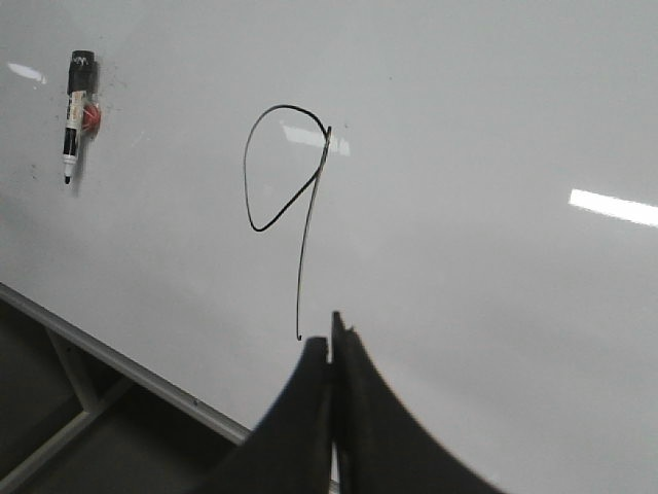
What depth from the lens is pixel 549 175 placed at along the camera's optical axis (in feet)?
1.123

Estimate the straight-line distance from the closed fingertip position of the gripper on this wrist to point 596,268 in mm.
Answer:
273

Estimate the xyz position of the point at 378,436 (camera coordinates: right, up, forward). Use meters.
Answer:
(0.008, -0.029, 0.073)

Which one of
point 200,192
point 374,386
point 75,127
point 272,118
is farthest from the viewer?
point 75,127

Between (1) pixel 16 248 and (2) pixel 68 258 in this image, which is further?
(1) pixel 16 248

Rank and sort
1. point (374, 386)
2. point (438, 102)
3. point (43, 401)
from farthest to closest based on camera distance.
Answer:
point (43, 401) → point (438, 102) → point (374, 386)

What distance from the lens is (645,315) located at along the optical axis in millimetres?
315

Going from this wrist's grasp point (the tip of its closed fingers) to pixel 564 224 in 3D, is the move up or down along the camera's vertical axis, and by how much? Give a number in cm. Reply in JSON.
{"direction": "up", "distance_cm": 3.9}

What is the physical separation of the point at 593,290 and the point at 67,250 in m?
0.533

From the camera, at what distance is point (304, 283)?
1.442 ft

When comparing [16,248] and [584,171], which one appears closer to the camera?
[584,171]

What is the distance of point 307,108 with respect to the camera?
43.4 centimetres

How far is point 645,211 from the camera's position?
0.316m

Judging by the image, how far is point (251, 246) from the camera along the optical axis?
46.6 cm

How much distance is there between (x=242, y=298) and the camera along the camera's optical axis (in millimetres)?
473

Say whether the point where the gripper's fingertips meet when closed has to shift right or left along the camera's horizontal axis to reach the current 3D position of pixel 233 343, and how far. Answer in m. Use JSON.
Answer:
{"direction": "left", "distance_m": 0.090}

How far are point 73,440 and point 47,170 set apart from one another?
2.652 ft

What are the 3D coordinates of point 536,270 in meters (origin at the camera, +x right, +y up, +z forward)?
(0.143, -0.024, 0.346)

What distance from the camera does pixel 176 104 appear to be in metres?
0.503

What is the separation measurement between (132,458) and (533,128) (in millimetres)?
1128

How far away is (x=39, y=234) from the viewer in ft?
1.983

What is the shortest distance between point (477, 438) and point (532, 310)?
10.3 cm

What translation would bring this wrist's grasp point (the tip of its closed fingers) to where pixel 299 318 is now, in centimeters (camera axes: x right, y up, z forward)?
(-2.6, -4.1, 32.7)

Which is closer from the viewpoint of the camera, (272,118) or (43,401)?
(272,118)

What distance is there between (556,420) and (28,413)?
1.081 m

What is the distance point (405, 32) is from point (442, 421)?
29.7cm

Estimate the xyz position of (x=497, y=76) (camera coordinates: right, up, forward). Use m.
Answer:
(0.121, 0.112, 0.359)
